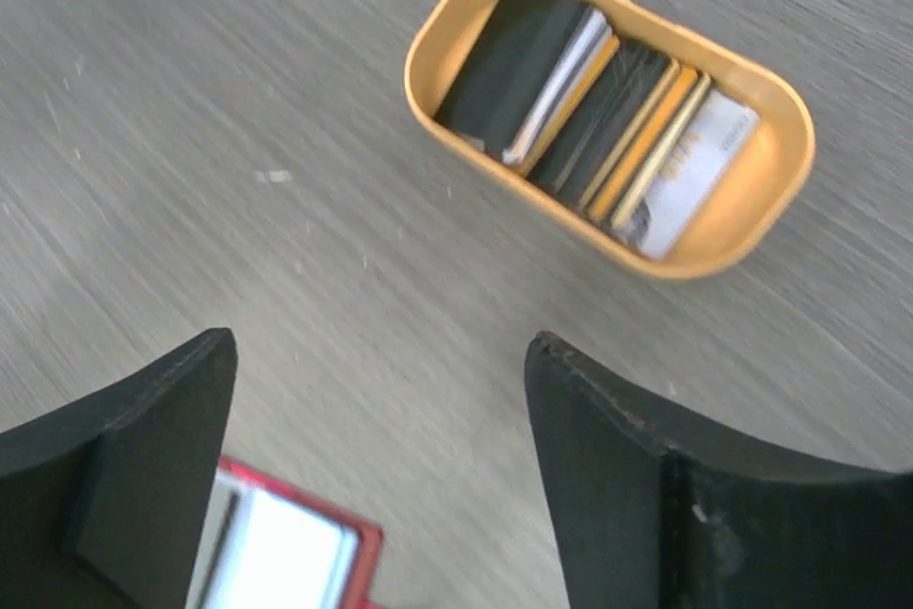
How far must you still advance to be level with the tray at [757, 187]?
5.4 in
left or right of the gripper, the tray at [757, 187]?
right
